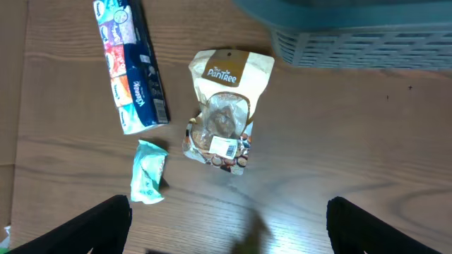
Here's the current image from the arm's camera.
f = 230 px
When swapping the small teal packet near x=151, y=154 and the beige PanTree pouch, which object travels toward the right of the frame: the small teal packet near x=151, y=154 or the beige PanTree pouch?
the small teal packet
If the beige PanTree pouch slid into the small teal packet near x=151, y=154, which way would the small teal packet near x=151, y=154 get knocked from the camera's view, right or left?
left
